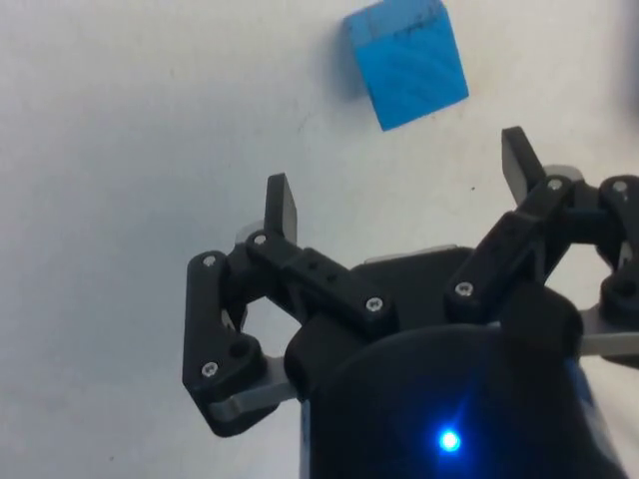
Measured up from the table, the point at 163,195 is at 0 millimeters.
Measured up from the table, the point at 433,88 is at 54 millimeters.
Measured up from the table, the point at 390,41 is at 52 millimeters.
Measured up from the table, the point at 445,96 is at 55 millimeters.
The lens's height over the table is 350 millimeters.
